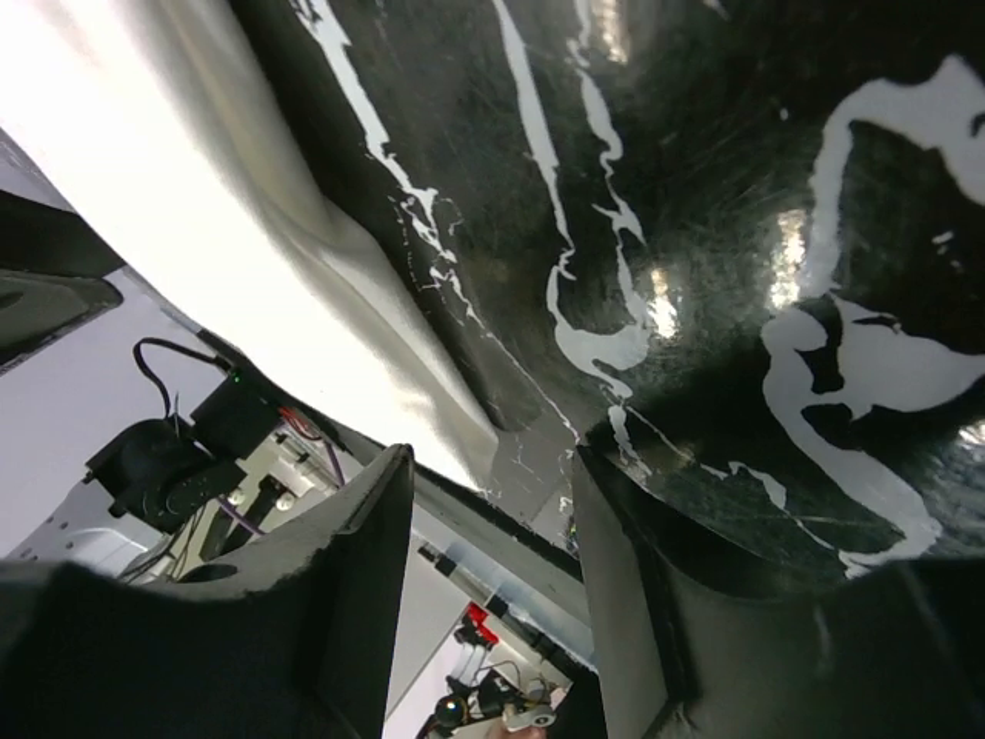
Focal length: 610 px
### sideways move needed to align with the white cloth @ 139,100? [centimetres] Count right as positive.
-5.9

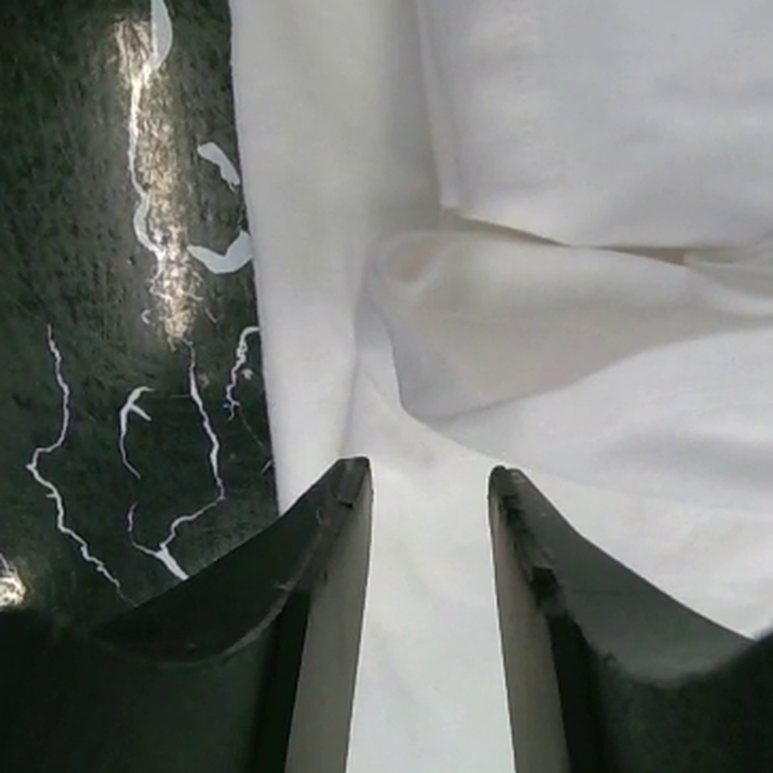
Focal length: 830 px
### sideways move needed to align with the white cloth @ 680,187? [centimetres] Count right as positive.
5.2

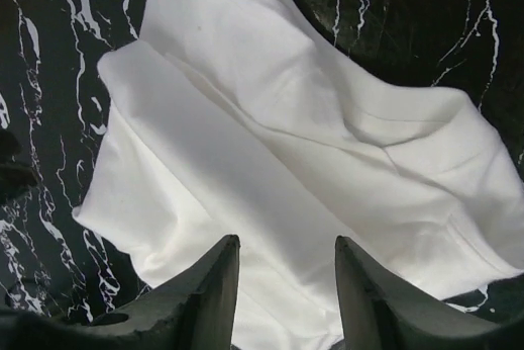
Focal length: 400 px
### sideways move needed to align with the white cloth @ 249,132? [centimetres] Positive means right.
-2.1

